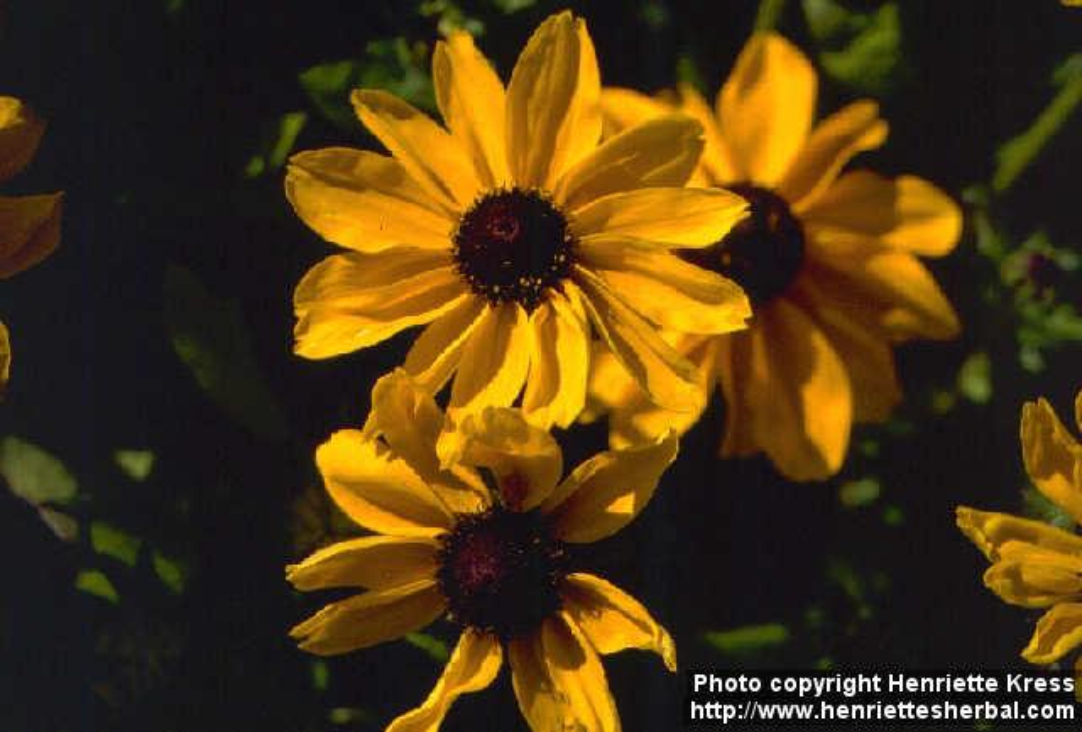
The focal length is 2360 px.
Side to side, the width of the flower disc florets @ <502, 572> is about 0.8 inches.
The range from the camera to the flower disc florets @ <502, 572> is 15.1 inches.
The maximum extent of the yellow petal @ <798, 394> is roughly 1.2 inches.
Looking through the camera, the yellow petal @ <798, 394> is about 15.3 inches away.
To grasp the yellow flower @ <513, 235>, the gripper must open about 2.9 inches.
